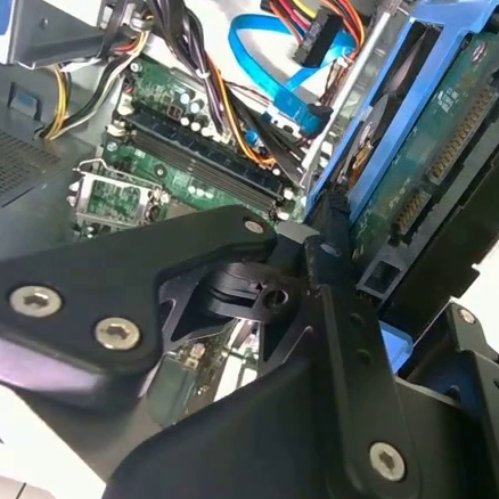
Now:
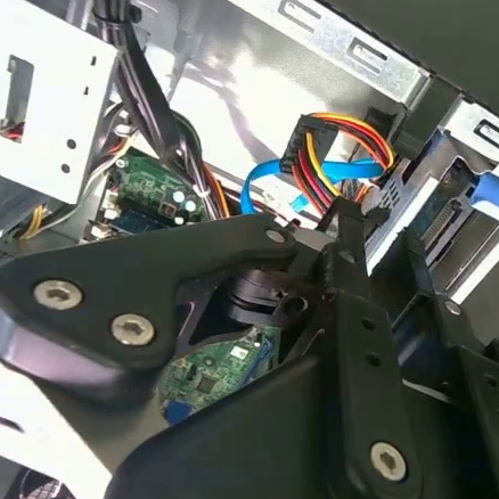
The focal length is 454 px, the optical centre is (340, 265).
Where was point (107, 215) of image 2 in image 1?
[122, 112]
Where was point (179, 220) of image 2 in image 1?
[185, 121]
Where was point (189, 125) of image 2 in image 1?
[193, 15]
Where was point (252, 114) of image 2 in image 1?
hidden
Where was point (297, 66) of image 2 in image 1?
out of view
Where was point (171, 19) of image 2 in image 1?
out of view
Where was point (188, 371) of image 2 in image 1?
hidden
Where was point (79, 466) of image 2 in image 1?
on the gripper
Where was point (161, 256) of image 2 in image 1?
on the gripper
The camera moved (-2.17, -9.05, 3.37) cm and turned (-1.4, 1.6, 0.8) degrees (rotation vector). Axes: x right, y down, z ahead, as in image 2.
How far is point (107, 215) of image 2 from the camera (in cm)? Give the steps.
Match in image 1: (122, 112)
Lens distortion: small
Without the rotation = (122, 112) rotated by (1.4, -1.6, -0.8) degrees = (102, 101)
Disparity in y = 101 − 215 = -114 px
Pixels from centre = 101 − 265 = -164 px
Depth = (focal length × move down − pixels from centre × move ahead) ÷ disparity = (454 × (-9.05) − (-164) × 3.37) ÷ (-114) = (-4108.7 − (-552.68)) ÷ (-114) = -3556.02 ÷ (-114) = 31.2 cm
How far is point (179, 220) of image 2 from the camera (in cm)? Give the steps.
Match in image 1: (185, 121)
Lens distortion: small
Without the rotation = (185, 121) rotated by (1.4, -1.6, -0.8) degrees = (167, 109)
Disparity in y = 109 − 220 = -111 px
Pixels from centre = 109 − 265 = -156 px
Depth = (focal length × move down − pixels from centre × move ahead) ÷ disparity = (454 × (-9.05) − (-156) × 3.37) ÷ (-111) = (-4108.7 − (-525.72)) ÷ (-111) = -3582.98 ÷ (-111) = 32.3 cm
